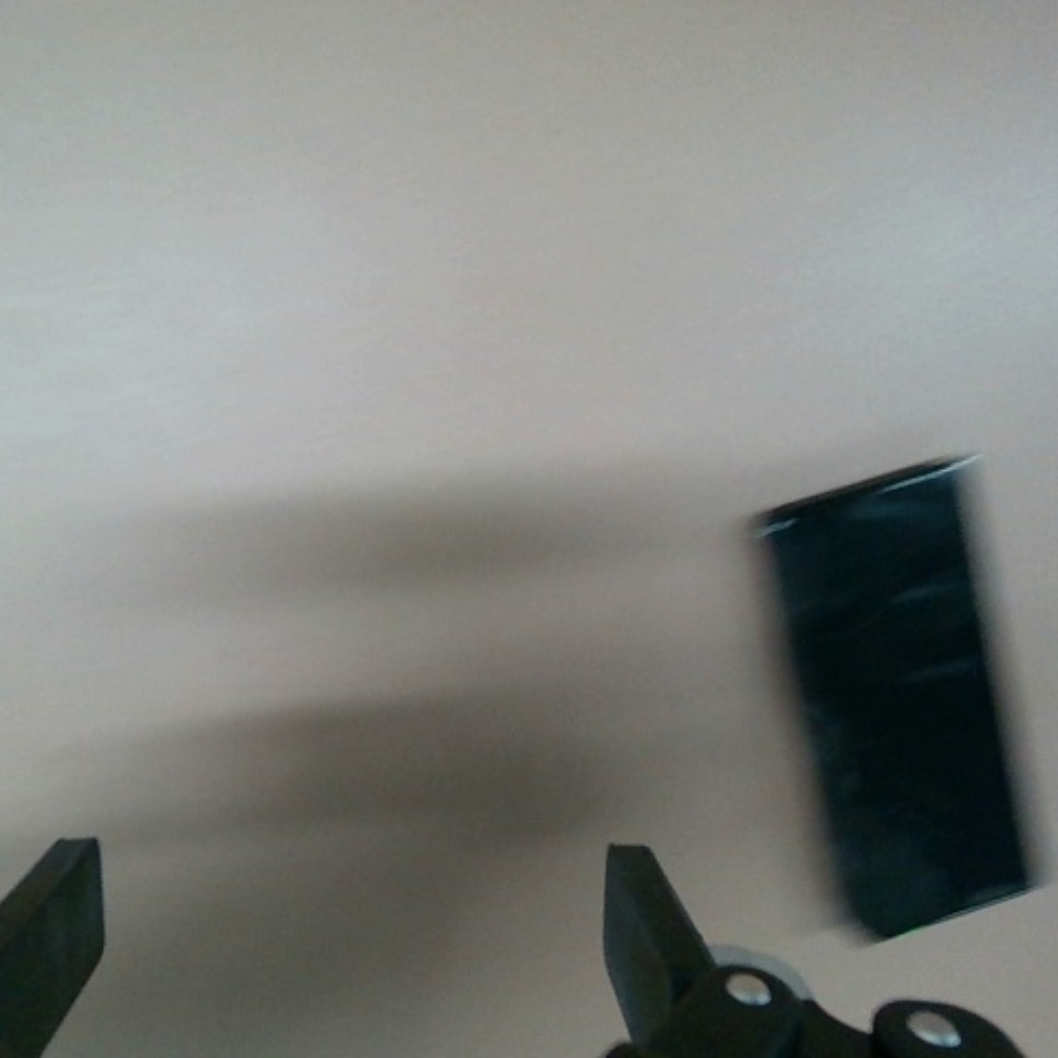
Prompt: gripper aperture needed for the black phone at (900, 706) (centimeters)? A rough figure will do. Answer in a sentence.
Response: The width of the black phone at (900, 706) is 6 centimeters.

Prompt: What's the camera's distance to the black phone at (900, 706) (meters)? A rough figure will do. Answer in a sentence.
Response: The black phone at (900, 706) lies at roughly 0.28 meters from the camera.

